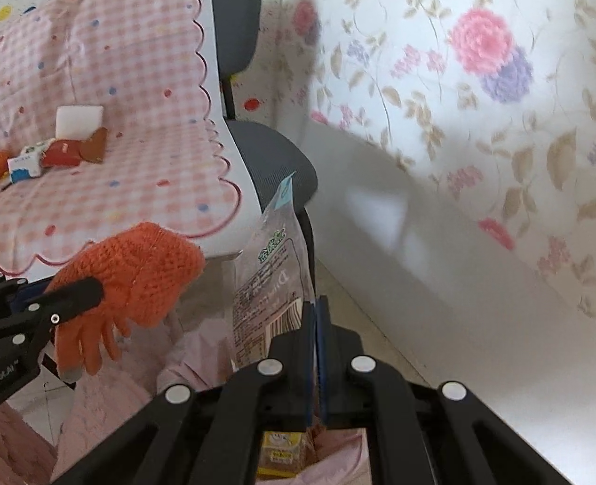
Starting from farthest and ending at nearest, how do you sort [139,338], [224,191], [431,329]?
1. [431,329]
2. [139,338]
3. [224,191]

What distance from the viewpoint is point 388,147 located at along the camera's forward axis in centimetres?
51.8

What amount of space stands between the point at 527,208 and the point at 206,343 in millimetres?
490

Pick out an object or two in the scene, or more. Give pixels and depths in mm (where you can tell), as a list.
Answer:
- small white-and-blue carton (25, 165)
- white block (78, 120): 405 mm
- red packet (62, 154)
- yellow carton (283, 449): 327 mm
- brown wrapper (93, 147): 387 mm
- flowered wall (499, 110): 302 mm

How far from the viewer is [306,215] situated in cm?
33.6

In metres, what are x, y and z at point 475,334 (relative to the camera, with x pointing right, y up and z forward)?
(0.327, -0.172, 0.447)

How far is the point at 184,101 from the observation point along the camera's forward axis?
0.492m

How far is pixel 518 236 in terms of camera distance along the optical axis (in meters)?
0.335

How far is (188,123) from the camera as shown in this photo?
1.677ft

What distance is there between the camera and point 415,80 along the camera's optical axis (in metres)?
0.409

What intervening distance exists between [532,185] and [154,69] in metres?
0.663

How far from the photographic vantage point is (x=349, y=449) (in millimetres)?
271

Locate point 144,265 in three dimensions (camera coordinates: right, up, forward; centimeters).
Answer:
(-10.0, -1.5, 17.0)

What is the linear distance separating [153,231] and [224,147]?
0.245 metres

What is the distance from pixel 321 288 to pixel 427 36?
26.92 inches

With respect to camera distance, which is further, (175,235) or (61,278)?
(175,235)

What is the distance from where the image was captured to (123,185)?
0.307 metres

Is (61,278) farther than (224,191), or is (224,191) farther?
(224,191)
